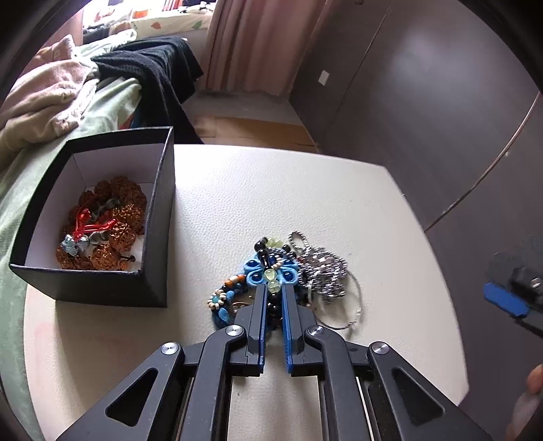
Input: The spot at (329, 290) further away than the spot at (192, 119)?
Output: No.
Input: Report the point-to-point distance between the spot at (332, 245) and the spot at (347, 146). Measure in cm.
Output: 84.1 centimeters.
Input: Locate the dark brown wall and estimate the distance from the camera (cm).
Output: (424, 112), 44.7 centimeters
